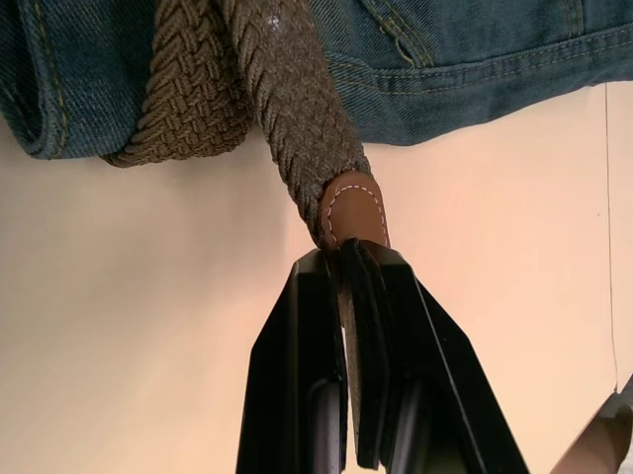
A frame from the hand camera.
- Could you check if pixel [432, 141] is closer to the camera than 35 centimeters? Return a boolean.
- True
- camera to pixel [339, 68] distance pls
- 15.4 centimeters
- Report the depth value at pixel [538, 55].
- 21.7 centimeters
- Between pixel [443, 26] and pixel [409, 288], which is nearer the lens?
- Pixel [409, 288]
